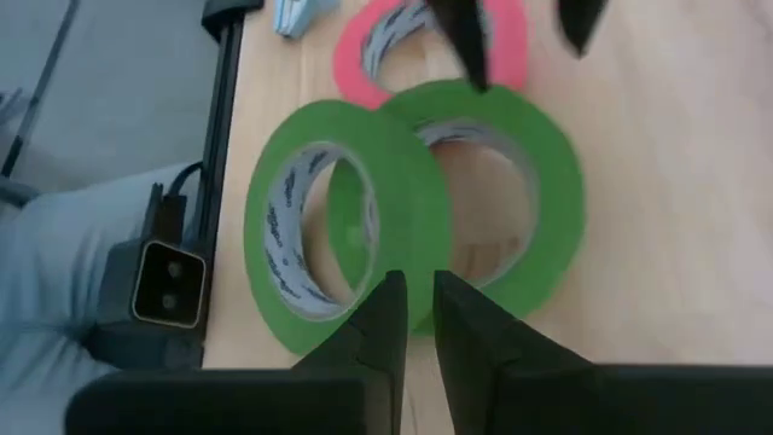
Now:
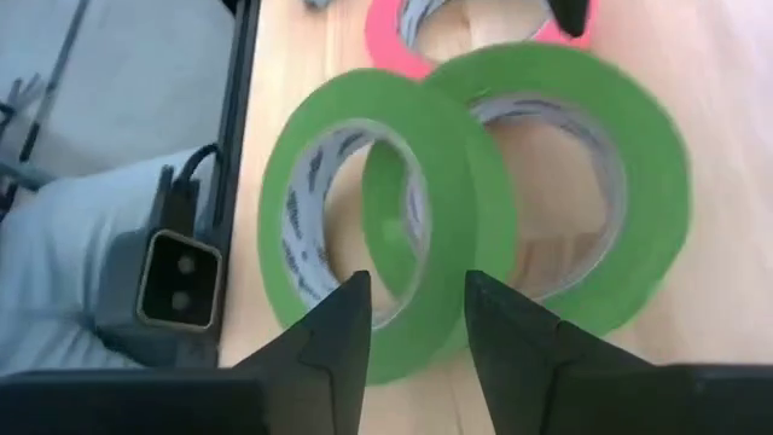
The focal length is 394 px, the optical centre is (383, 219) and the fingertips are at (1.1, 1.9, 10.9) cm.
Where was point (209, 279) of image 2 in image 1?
[195, 283]
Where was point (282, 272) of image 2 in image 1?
[266, 276]
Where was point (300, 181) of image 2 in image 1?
[278, 196]
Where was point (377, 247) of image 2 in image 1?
[342, 252]
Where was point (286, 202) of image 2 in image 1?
[267, 214]
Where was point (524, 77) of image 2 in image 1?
[462, 108]
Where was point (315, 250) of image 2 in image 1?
[295, 256]
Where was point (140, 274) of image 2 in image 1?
[135, 278]
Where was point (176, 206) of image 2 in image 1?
[166, 218]
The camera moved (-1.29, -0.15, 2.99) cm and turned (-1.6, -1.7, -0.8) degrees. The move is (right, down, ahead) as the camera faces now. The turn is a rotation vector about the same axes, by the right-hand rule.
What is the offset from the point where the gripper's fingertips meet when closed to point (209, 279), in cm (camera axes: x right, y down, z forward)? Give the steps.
Same point in image 1: (195, 283)
Lens distortion: small, but the parallax is too slight for a reliable depth
Depth ≈ 20.5 cm
Right of the camera = (x - centre x) · depth / focal length = (209 - 383) · 20.5 / 394 = -9.1 cm
Down from the camera = (y - centre y) · depth / focal length = (279 - 219) · 20.5 / 394 = 3.1 cm
From the fingertips = (right, down, depth) - fingertips = (-9.1, 3.1, 20.5) - (1.1, 1.9, 10.9) = (-10.2, 1.2, 9.6) cm
Between the fingers? no
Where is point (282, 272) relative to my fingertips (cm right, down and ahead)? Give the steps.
Same point in image 1: (266, 276)
Lens distortion: small, but the parallax is too slight for a reliable depth
Depth ≈ 17.9 cm
Right of the camera = (x - centre x) · depth / focal length = (282 - 383) · 17.9 / 394 = -4.6 cm
Down from the camera = (y - centre y) · depth / focal length = (272 - 219) · 17.9 / 394 = 2.4 cm
From the fingertips = (right, down, depth) - fingertips = (-4.6, 2.4, 17.9) - (1.1, 1.9, 10.9) = (-5.7, 0.5, 7.0) cm
Between the fingers? no
